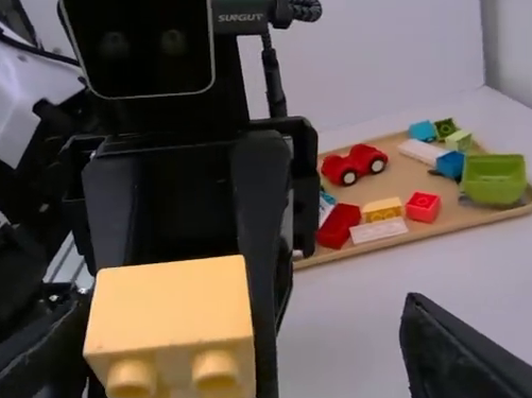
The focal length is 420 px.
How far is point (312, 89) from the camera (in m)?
0.81
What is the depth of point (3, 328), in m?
0.36
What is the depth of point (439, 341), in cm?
7.6
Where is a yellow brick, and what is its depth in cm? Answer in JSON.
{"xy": [170, 305], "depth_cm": 8.4}
